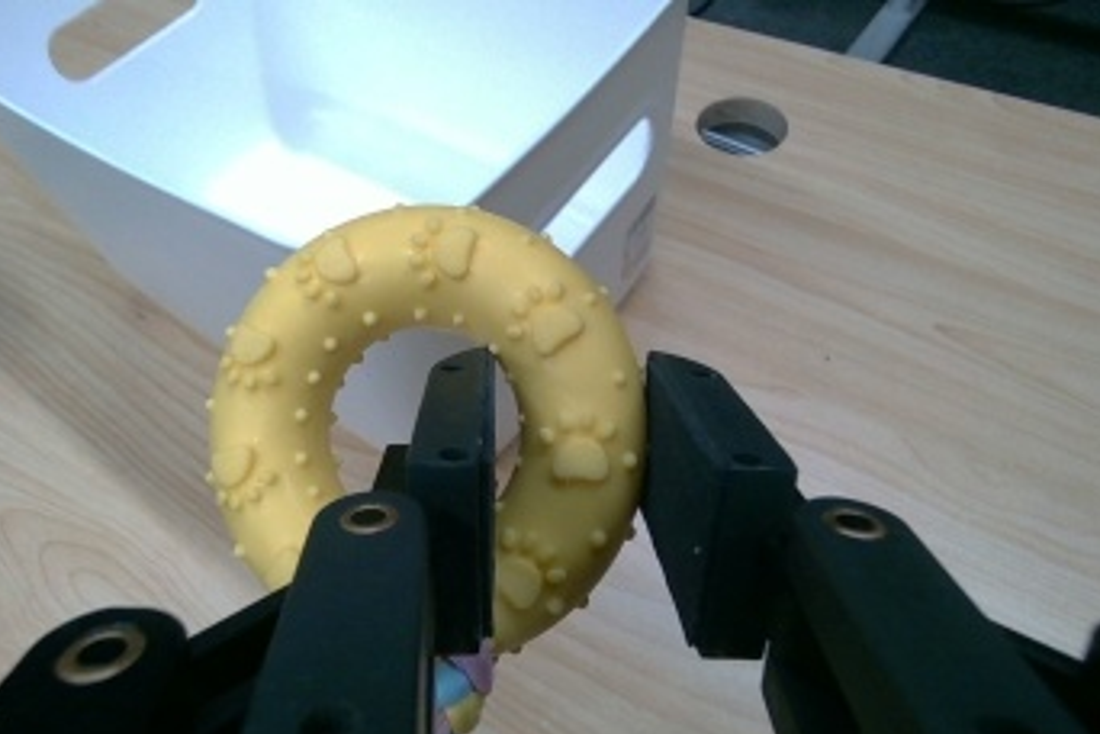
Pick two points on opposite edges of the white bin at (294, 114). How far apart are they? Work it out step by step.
Real size ≈ 23.0 cm
Opposite edges: (30, 170), (660, 170)
Apparent size = 660 - 30 = 630 px
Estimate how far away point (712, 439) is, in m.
0.08
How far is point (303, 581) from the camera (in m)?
0.06
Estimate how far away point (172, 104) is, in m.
0.35
